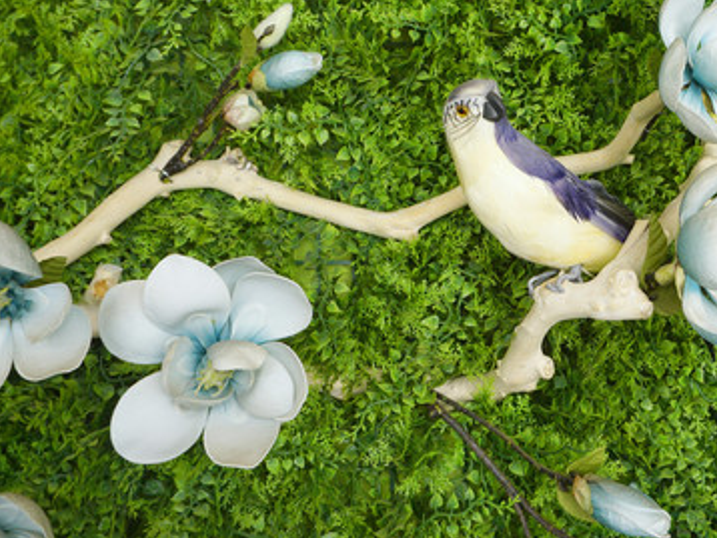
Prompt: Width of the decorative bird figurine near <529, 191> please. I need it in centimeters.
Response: 7.4 cm.

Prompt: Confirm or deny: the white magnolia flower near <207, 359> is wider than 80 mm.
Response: Yep.

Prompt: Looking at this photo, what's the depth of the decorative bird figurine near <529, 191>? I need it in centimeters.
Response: 77.2 cm.

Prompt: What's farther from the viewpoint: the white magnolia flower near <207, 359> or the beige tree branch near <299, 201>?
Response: The beige tree branch.

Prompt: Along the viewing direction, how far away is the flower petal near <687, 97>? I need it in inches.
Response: 30.1 in.

